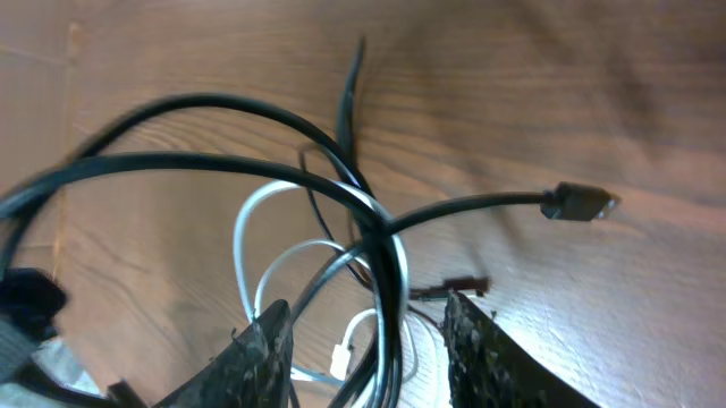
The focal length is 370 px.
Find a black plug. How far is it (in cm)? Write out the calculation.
Position in the image: (581, 203)
Endpoints: (578, 219), (581, 184)
Size in the image = sqrt((581 - 578)^2 + (219 - 184)^2) = 35 px
Physical size: about 2.0 cm
Depth = focal length * physical size / size in the image = 370 * 2.0 / 35 = 21.1 cm
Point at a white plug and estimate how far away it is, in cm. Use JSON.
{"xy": [342, 353], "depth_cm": 31.3}
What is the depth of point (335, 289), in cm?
31.8
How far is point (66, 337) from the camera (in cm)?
76.4
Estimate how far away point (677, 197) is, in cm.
18.2
